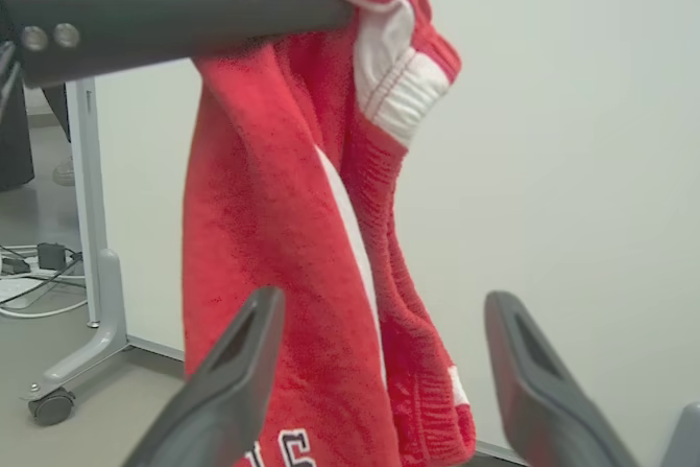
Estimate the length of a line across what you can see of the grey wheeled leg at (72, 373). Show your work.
Actual size ≈ 26.2 cm
Edge pixels: (46, 424), (121, 283)
Size in the image = sqrt((121 - 46)^2 + (424 - 283)^2) = 160 px
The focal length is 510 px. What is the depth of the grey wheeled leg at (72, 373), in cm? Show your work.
Depth = focal length * actual size / size in the image = 510 * 26.2 / 160 = 83.5 cm
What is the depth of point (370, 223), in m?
0.148
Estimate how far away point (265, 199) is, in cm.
12.4
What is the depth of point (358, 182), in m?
0.143
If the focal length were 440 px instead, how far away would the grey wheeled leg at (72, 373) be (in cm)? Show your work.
Depth = focal length * actual size / size in the image = 440 * 26.2 / 160 = 72.0 cm
